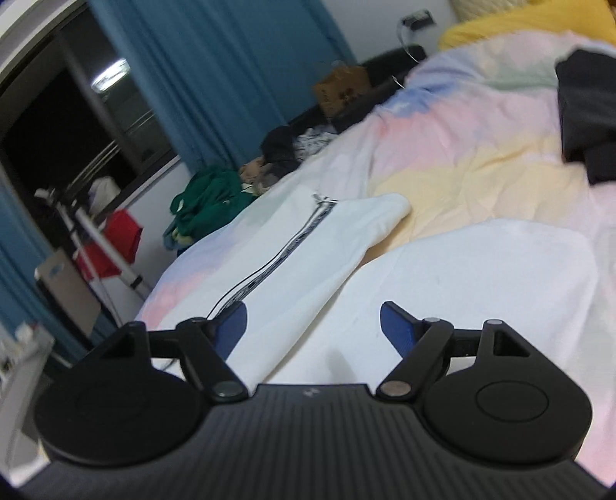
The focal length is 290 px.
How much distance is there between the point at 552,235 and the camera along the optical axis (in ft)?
0.654

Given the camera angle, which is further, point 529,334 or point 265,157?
point 265,157

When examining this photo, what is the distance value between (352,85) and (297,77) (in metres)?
0.430

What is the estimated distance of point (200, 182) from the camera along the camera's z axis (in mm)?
1349

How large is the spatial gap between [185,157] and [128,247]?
60.3cm

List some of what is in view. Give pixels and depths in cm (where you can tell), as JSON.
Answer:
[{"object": "white zip-up sweatshirt", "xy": [308, 246]}, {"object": "pastel bedspread", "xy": [481, 146], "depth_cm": 34.8}]

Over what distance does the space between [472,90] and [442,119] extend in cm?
12.3

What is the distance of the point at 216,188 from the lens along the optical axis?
1.324 metres

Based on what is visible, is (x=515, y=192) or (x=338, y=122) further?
(x=338, y=122)

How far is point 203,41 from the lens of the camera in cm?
136.4

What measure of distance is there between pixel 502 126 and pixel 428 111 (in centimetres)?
19.2

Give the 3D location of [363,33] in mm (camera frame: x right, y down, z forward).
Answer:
(349, -1468, 1596)

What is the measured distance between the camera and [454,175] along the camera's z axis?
343mm

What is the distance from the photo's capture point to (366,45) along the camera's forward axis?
5.489 feet

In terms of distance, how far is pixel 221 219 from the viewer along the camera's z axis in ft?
4.187

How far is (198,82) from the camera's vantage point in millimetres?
1384

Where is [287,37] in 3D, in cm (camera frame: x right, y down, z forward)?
(-17.6, -141.2, 159.6)

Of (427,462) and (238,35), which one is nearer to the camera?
(427,462)
